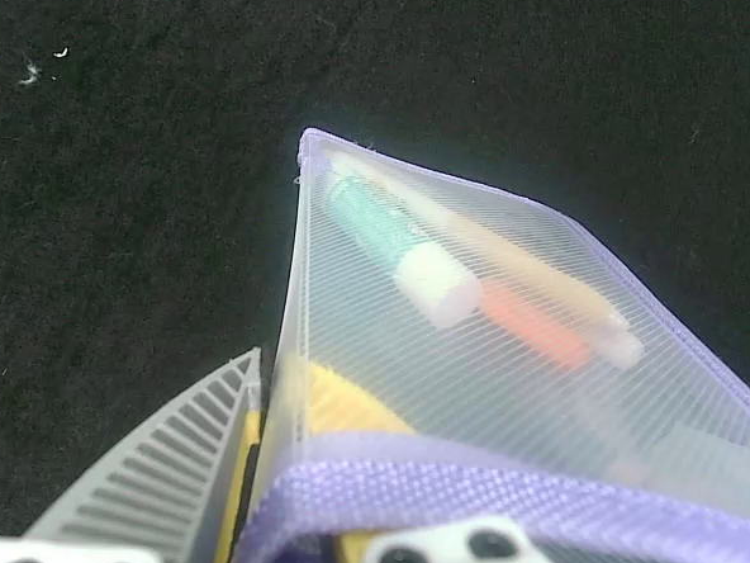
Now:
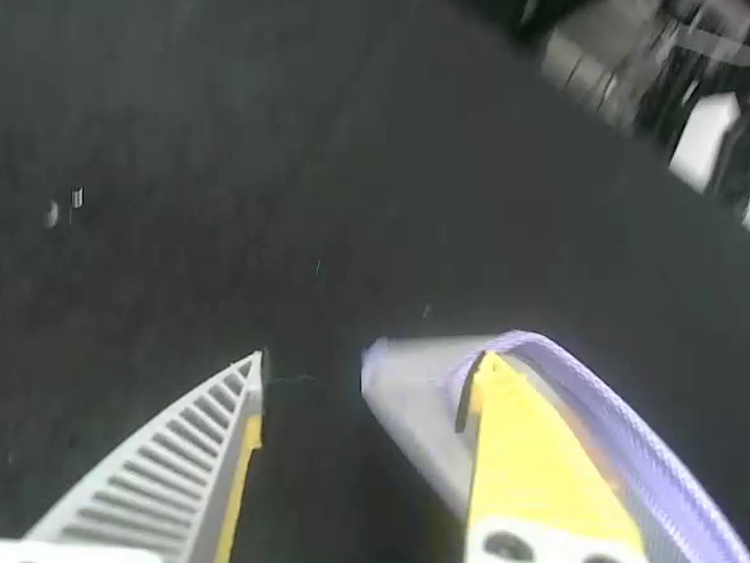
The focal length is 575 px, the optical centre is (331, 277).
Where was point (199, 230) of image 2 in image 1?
[220, 100]
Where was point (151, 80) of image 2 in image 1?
out of view
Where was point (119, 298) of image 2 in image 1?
[120, 187]
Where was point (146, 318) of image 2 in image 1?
[154, 215]
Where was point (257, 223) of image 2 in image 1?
[296, 93]
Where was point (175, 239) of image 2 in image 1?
[189, 111]
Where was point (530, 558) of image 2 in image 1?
on the gripper
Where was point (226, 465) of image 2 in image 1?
on the gripper
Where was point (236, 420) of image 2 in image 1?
on the gripper
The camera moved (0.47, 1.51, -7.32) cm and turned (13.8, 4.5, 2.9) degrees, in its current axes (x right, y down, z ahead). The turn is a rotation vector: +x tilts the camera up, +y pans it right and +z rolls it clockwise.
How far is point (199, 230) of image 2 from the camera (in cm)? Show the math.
Match in image 1: (220, 100)
Lens distortion: small
Corrected for the turn = (220, 100) rotated by (-13.8, -4.5, -2.9) degrees = (173, 249)
Shift in x = 173 − 199 = -26 px
Pixels from centre = 173 − 331 = -158 px
Depth = (focal length × move right − pixels from centre × move ahead) ÷ shift = (575 × 0.47 − (-158) × (-7.32)) ÷ (-26) = (270.25 − 1156.56) ÷ (-26) = -886.31 ÷ (-26) = 34.1 cm
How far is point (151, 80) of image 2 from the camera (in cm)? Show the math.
Match in image 1: out of view, so can't triangulate
Depth ≈ 35.4 cm
